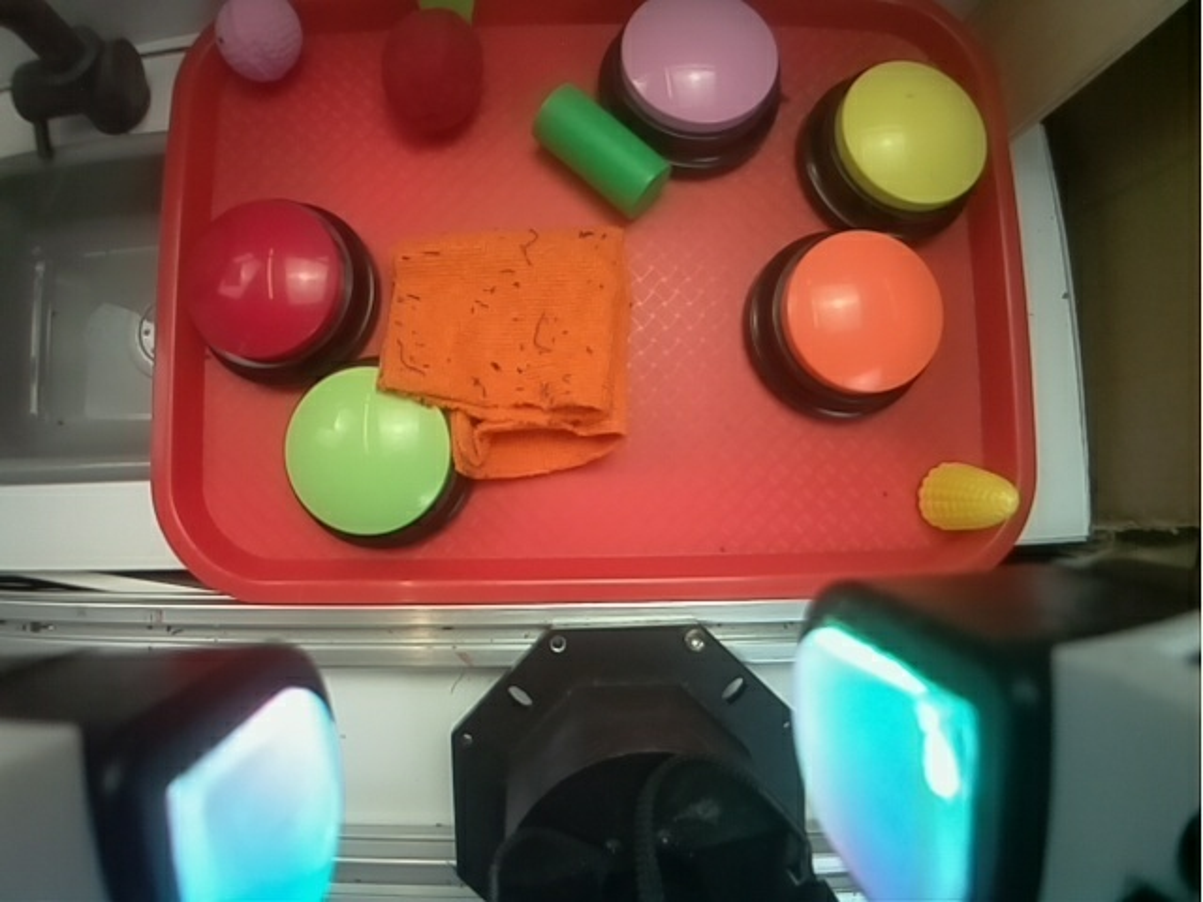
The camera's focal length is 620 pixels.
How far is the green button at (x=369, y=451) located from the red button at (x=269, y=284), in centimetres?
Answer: About 8.3 cm.
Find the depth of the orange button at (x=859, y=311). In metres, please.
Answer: 0.262 m.
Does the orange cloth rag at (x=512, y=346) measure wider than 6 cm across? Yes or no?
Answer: yes
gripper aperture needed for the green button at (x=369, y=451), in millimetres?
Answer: It measures about 77 mm.
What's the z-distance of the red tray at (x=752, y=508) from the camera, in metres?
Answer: I'd say 0.291 m.
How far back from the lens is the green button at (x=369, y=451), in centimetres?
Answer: Roughly 25.3 cm.
